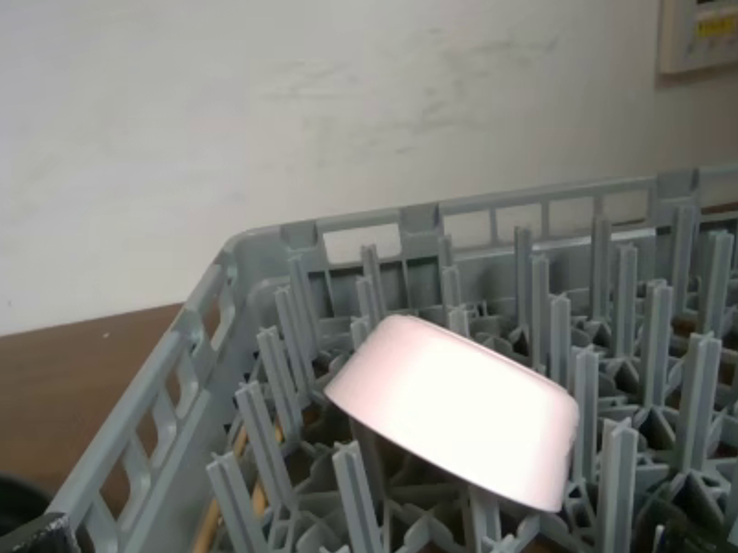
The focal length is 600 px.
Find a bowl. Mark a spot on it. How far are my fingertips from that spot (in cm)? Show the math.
Where the fingertips would meet: at (356, 547), depth ≈ 9.5 cm
Bowl: at (443, 395), depth ≈ 24.0 cm
Ahead = object depth - fingertip depth = 24.0 - 9.5 = 14.5 cm
Right of the fingertips ≈ 3.5 cm
Down from the fingertips ≈ -0.8 cm
Distance = √(ahead² + right² + down²) = √(14.5² + 3.5² + (-0.8)²) = 14.9 cm
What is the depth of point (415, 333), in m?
0.259
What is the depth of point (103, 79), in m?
0.536
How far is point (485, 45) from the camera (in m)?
0.543
